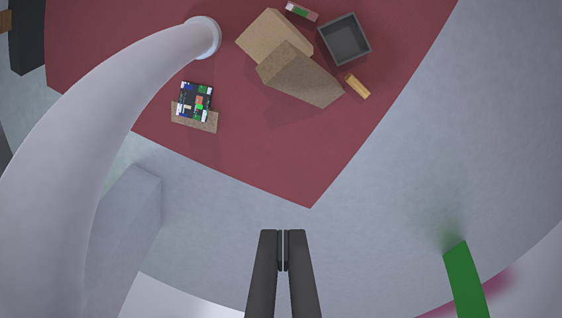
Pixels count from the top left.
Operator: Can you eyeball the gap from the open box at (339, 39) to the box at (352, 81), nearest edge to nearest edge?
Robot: 28 millimetres.
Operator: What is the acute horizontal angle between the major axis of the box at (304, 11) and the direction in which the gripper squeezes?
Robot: 25°.
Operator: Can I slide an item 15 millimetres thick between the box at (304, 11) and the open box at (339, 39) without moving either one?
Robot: No.
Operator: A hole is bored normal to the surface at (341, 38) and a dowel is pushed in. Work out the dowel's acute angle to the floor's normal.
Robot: 0°.
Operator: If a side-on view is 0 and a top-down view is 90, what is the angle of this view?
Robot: 53°.
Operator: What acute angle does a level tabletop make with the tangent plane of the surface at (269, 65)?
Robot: 42°.
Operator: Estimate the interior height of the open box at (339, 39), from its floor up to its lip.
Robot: 26 millimetres.
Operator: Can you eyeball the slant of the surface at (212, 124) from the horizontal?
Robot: 0°.
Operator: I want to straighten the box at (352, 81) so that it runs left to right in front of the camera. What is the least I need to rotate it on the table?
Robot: 37°.
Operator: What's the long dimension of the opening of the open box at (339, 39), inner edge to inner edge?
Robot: 71 millimetres.
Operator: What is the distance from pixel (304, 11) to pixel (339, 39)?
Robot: 84 millimetres.
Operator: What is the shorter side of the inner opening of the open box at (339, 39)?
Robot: 63 millimetres.
